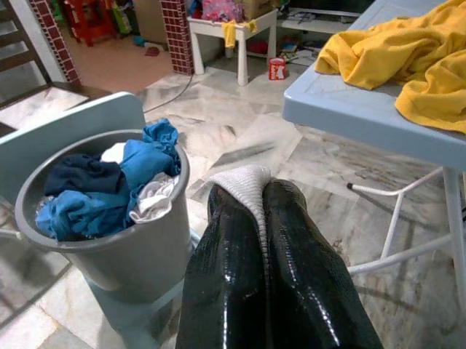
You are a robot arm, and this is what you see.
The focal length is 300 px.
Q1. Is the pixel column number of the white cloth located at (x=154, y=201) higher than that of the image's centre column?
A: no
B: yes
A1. A

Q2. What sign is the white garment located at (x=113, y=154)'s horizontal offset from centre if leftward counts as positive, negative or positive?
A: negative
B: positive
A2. B

